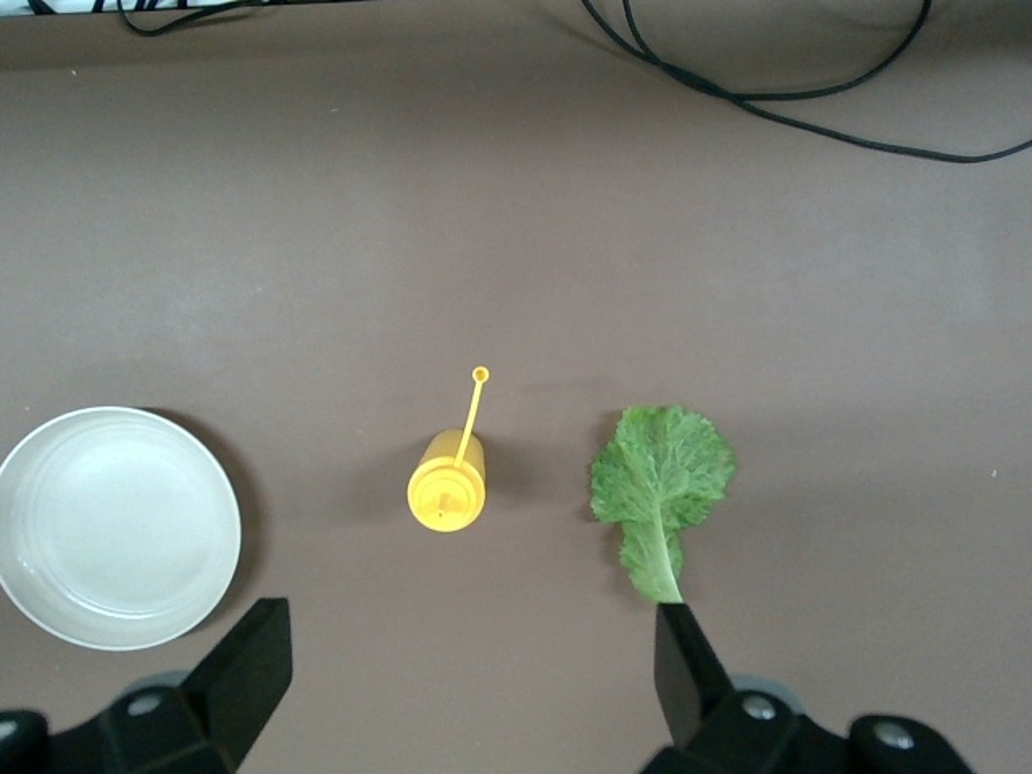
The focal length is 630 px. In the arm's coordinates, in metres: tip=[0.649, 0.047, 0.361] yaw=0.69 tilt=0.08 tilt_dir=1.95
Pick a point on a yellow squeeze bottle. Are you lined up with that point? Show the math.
Yellow squeeze bottle: pixel (445, 484)
Going straight down, the gripper lands at: (492, 445)
Offset right in the picture ≈ -0.027 m
Offset up in the picture ≈ -0.004 m
Picture right, in the arm's axes = (cos(yaw), sin(yaw)) = (cos(0.69), sin(0.69)) = (0.771, 0.637)
Picture up, in the arm's axes = (-sin(yaw), cos(yaw)) = (-0.637, 0.771)
Move = offset right × picture right + offset up × picture up = -0.027 × (0.771, 0.637) + (-0.004) × (-0.637, 0.771) = (-0.018, -0.020) m
New position = tip + move = (0.649, 0.047) + (-0.018, -0.020) = (0.631, 0.027) m
Length of the move = √((-0.018)² + (-0.020)²) = 0.027 m
Lined up (within 0.02 m)? 0.027 ≥ 0.02, so no
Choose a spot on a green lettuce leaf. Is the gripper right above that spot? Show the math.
Green lettuce leaf: pixel (665, 468)
Going straight down, the gripper lands at: (492, 445)
Offset right in the picture ≈ 0.142 m
Offset up in the picture ≈ -0.020 m
Picture right, in the arm's axes = (cos(yaw), sin(yaw)) = (cos(0.69), sin(0.69)) = (0.771, 0.637)
Picture up, in the arm's axes = (-sin(yaw), cos(yaw)) = (-0.637, 0.771)
Move = offset right × picture right + offset up × picture up = 0.142 × (0.771, 0.637) + (-0.020) × (-0.637, 0.771) = (0.122, 0.075) m
New position = tip + move = (0.649, 0.047) + (0.122, 0.075) = (0.771, 0.122) m
Length of the move = √(0.122² + 0.075²) = 0.143 m
Lined up (within 0.02 m)? 0.143 ≥ 0.02, so no
